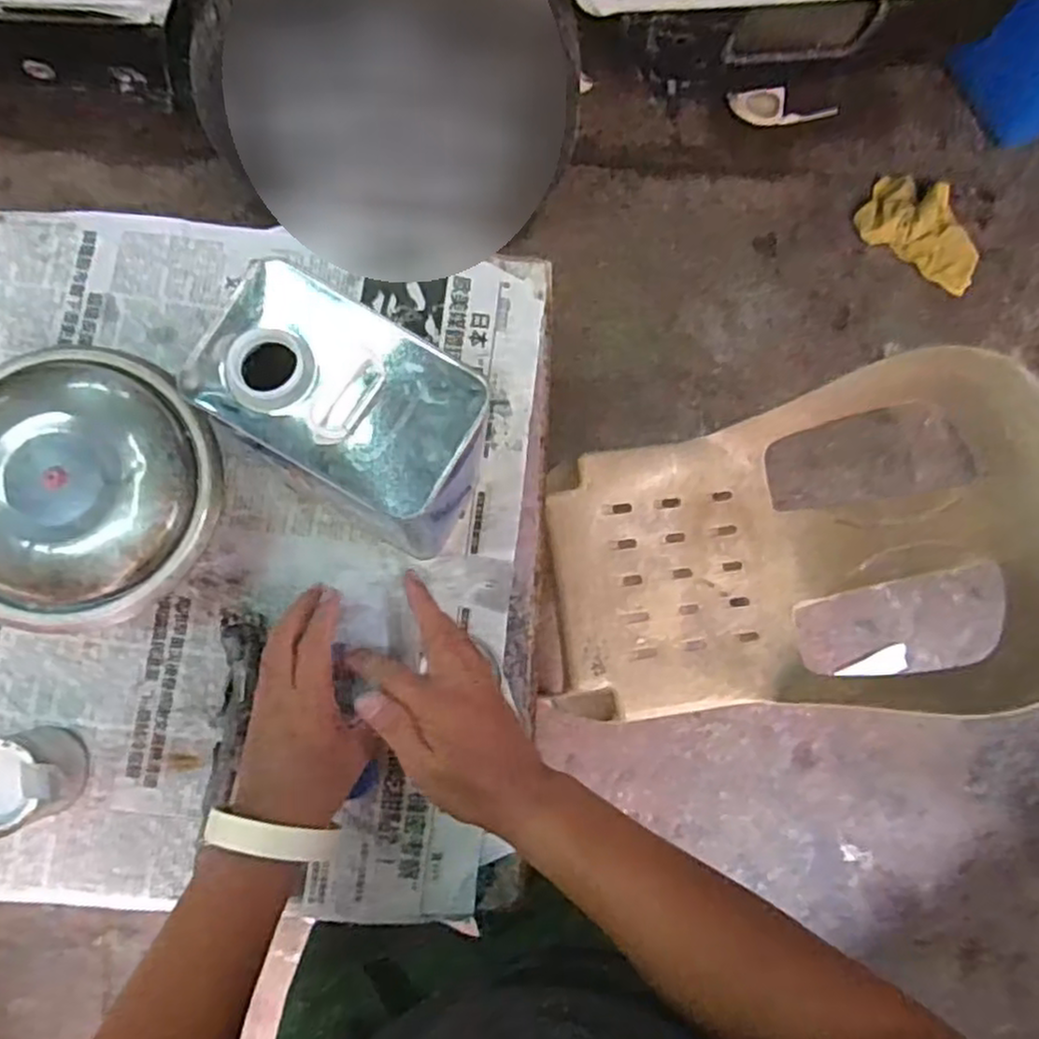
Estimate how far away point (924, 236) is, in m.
1.534
